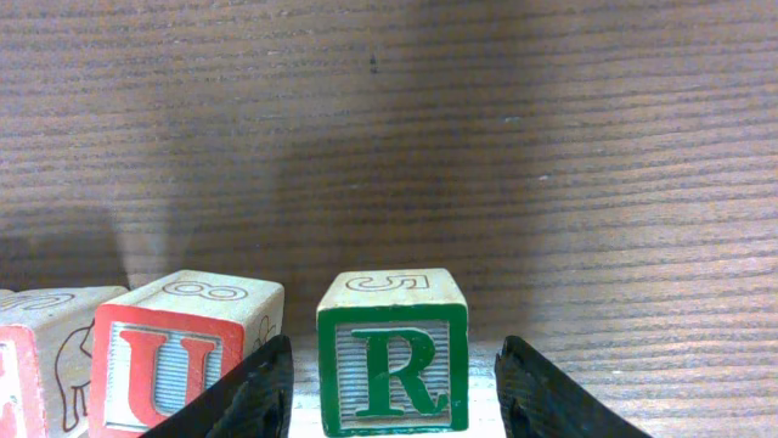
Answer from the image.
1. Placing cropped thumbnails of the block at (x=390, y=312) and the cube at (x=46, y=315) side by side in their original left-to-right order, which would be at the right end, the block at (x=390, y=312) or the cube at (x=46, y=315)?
the block
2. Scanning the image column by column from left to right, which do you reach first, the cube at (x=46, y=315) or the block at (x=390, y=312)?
the cube
